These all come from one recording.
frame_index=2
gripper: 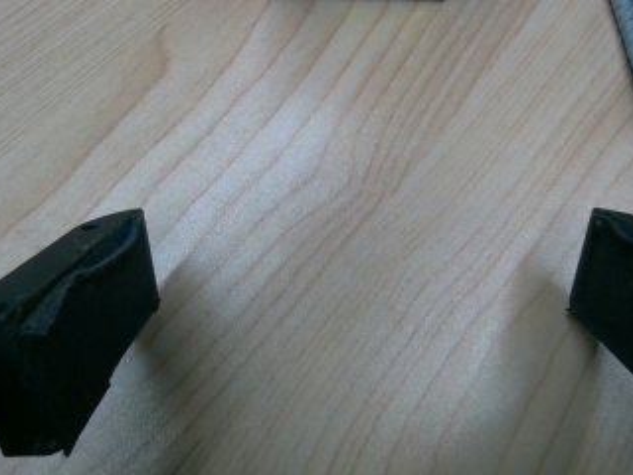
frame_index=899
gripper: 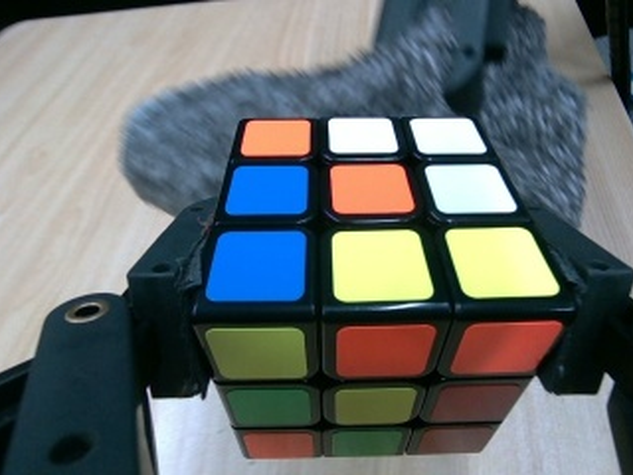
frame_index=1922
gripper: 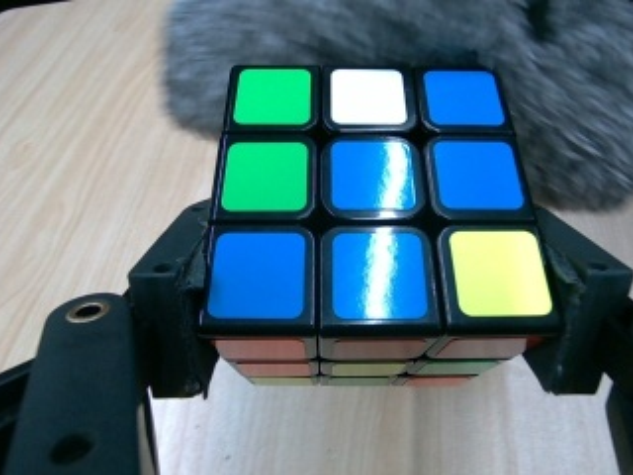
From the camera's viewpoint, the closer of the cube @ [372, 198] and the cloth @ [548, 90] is the cube.
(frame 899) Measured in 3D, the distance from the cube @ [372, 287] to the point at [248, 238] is 2.3cm.
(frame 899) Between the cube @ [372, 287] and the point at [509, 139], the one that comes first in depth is the cube @ [372, 287].
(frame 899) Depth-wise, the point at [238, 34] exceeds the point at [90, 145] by 7.1cm.
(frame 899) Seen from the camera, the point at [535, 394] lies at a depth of 17.4cm.
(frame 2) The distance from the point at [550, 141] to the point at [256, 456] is 10.3cm.
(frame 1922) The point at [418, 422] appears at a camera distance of 17.2cm.
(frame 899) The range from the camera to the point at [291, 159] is 8.7cm.
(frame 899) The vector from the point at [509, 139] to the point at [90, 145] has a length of 32.3cm.
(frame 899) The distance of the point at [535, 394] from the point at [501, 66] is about 13.3cm.
